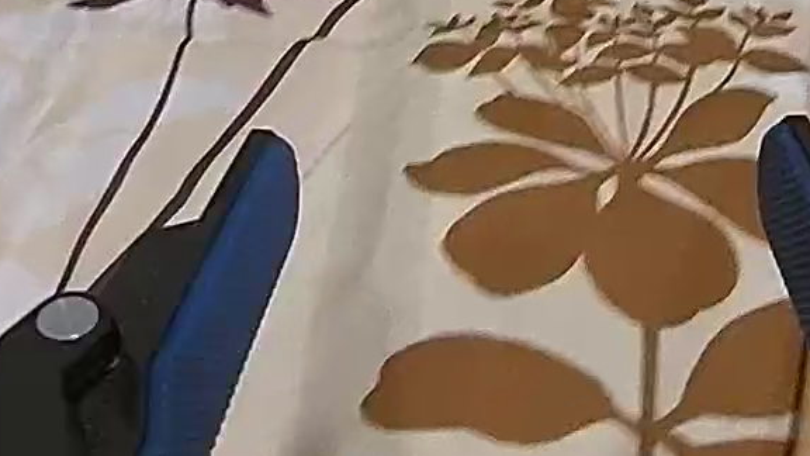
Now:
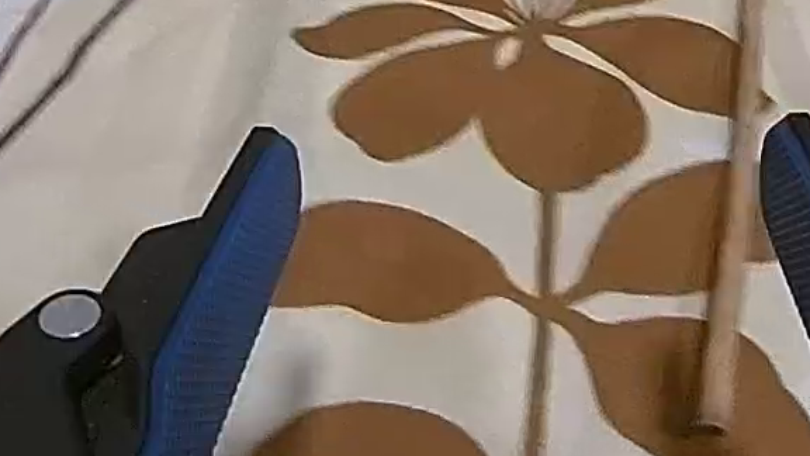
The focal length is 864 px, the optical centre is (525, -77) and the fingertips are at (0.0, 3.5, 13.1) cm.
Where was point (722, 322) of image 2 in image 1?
[806, 442]
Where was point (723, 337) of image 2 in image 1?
out of view
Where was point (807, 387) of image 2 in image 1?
out of view
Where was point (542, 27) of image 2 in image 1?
[637, 167]
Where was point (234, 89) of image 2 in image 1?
[348, 222]
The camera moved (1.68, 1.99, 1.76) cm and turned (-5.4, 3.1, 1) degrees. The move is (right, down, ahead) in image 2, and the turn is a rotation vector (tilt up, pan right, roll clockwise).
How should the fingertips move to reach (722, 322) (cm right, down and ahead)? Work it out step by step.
In image 1: (806, 442)
Lens distortion: too large to triangulate
Depth ≈ 16.0 cm
Right of the camera ≈ 4.0 cm
Down from the camera ≈ 8.2 cm
From the fingertips = (right, down, depth) - fingertips = (4.0, 8.2, 16.0) - (0.0, 3.5, 13.1) = (4.0, 4.7, 2.9) cm
Would closing now pinch that exact spot? no
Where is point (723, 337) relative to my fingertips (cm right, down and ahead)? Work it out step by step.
In image 1: out of view, so can't triangulate
Depth ≈ 15.6 cm
Right of the camera ≈ 4.0 cm
Down from the camera ≈ 8.3 cm
From the fingertips = (right, down, depth) - fingertips = (4.0, 8.3, 15.6) - (0.0, 3.5, 13.1) = (4.0, 4.8, 2.5) cm
Would closing now pinch that exact spot? no
